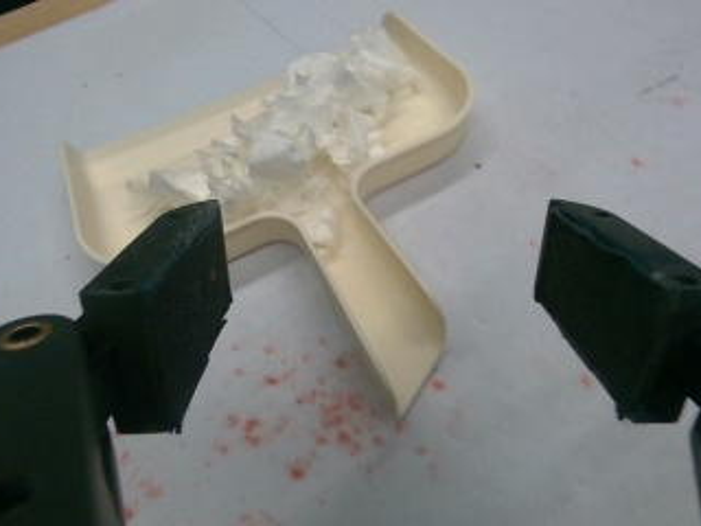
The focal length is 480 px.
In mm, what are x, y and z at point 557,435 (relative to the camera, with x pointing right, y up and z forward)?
(62, -52, 141)

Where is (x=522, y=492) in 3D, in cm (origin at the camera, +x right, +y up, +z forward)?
(4.9, -6.6, 13.4)

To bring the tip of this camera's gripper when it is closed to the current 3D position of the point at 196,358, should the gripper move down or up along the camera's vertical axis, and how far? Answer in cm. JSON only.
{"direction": "down", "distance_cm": 2.3}

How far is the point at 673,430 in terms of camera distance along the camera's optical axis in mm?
137

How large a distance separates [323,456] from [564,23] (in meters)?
0.25

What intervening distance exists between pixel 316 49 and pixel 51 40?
0.18 metres

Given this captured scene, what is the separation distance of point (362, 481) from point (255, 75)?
21.2cm

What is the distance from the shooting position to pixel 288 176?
0.593 ft

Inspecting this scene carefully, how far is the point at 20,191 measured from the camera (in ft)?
0.76

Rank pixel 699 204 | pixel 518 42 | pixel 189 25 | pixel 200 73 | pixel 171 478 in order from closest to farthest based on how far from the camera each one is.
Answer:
pixel 171 478 < pixel 699 204 < pixel 518 42 < pixel 200 73 < pixel 189 25

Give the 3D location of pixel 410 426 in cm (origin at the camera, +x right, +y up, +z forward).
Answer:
(1.9, -5.1, 14.8)

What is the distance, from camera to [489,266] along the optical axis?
0.17m

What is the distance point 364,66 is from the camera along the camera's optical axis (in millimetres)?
211

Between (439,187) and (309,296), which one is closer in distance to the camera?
(309,296)

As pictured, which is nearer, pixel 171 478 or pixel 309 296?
pixel 171 478

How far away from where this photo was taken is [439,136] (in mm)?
189

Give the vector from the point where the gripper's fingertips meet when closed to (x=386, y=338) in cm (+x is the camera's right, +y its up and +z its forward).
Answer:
(0.6, -3.1, 5.8)

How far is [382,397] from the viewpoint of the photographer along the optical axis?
0.15m

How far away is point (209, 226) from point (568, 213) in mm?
74

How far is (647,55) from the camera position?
0.742 feet

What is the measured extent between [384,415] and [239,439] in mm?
47

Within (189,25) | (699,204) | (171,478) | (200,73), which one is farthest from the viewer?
(189,25)

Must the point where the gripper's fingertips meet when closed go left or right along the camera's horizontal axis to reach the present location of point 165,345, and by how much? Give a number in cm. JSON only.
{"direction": "left", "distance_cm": 3.7}

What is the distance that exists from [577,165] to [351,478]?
15.1 centimetres

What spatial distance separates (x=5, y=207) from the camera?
227 millimetres

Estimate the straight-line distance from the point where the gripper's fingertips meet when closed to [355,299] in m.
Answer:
0.07

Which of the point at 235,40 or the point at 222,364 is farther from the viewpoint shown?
the point at 235,40
